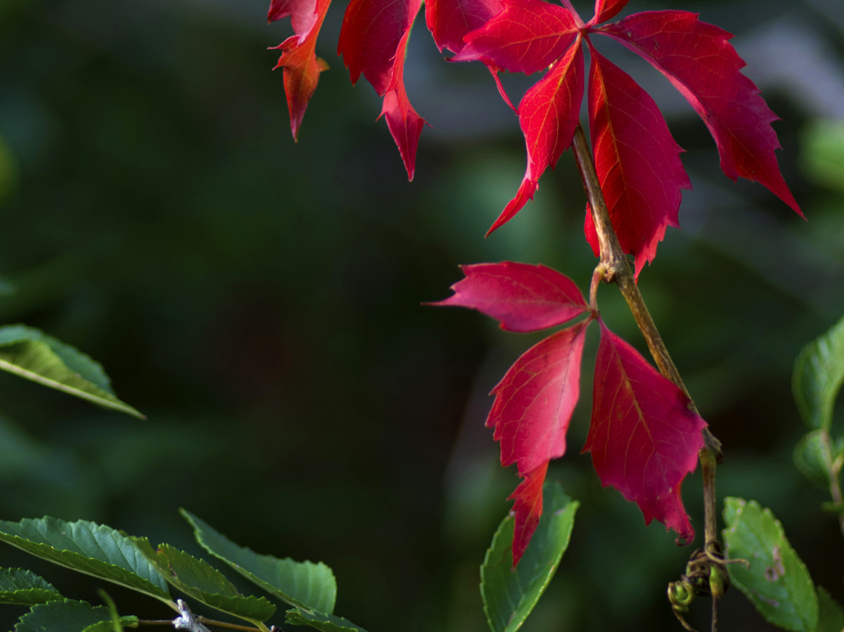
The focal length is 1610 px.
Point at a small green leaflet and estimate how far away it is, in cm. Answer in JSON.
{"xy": [73, 549], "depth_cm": 33.3}
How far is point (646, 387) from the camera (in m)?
0.322
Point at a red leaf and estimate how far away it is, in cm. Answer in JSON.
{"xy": [537, 417], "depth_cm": 33.1}
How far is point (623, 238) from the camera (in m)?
0.334
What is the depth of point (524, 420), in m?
0.332
